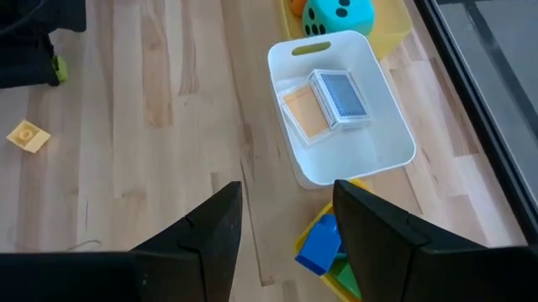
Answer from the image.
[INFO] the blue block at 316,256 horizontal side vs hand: Right
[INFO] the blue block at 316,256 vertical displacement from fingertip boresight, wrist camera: Down: 5.3 inches
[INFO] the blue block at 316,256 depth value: 10.4 inches
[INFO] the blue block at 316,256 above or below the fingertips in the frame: Below
